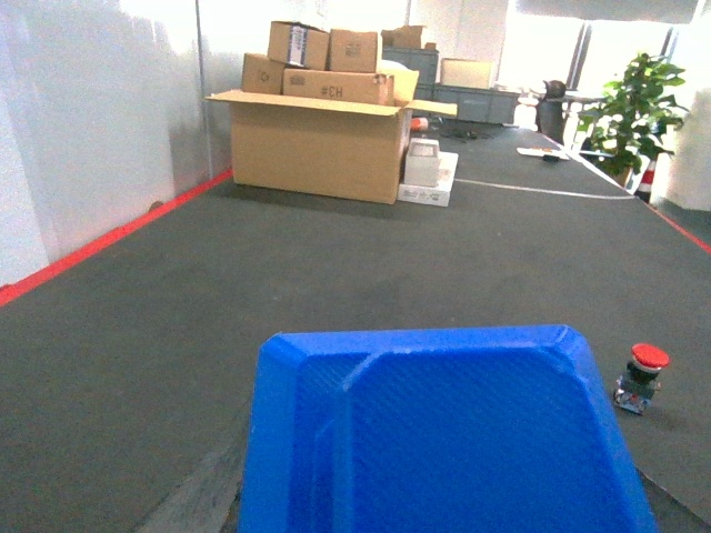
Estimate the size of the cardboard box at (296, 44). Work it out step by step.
True size ≈ 15.1 cm
Endpoints: (269, 41), (327, 48)
Size in the image = √((327 − 269)² + (48 − 41)²) = 58 px
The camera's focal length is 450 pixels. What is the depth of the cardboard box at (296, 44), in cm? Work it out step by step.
Distance = focal length × true size / size in the image = 450 × 15.1 / 58 = 117.2 cm
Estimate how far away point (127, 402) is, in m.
0.503
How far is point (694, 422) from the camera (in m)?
0.529
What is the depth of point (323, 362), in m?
0.074
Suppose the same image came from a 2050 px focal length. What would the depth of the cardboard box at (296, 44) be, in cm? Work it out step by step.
Distance = focal length × true size / size in the image = 2050 × 15.1 / 58 = 533.7 cm
